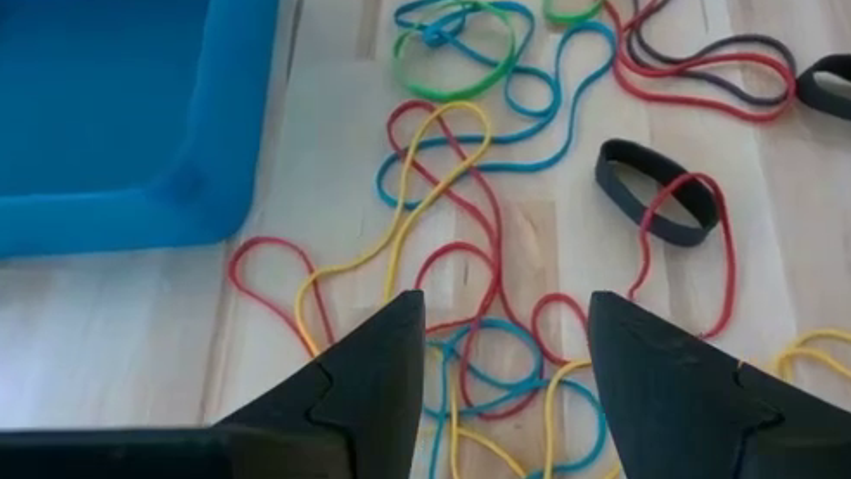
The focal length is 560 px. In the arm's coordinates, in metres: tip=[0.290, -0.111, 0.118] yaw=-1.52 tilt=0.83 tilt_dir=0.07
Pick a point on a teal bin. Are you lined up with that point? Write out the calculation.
Teal bin: at (90, 6)
Spot straight below the gripper: (493, 407)
Gap right in the image ~ -0.221 m
Gap up in the image ~ 0.218 m
Image right, in the arm's axes = (cos(yaw), sin(yaw)) = (cos(-1.52), sin(-1.52)) = (0.051, -0.999)
Image up, in the arm's axes = (-sin(yaw), cos(yaw)) = (0.999, 0.051)
Move = gap right * image right + gap up * image up = -0.221 * (0.051, -0.999) + 0.218 * (0.999, 0.051) = (0.207, 0.232) m
New position = tip + move = (0.290, -0.111) + (0.207, 0.232) = (0.497, 0.121) m
Distance to move = sqrt(0.207**2 + 0.232**2) = 0.311 m
Lined up (within 0.02 m)? 0.311 >= 0.02, so no
